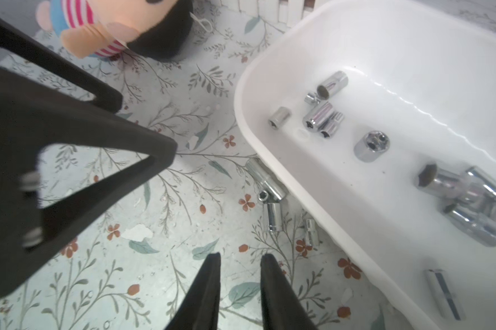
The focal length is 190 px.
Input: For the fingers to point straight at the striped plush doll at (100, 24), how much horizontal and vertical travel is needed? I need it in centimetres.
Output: 16.4 cm left, 12.1 cm up
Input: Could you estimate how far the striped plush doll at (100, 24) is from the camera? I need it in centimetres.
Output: ~21.9 cm
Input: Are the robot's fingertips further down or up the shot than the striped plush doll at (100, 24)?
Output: down
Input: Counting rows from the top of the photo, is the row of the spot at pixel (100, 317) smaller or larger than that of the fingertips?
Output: larger
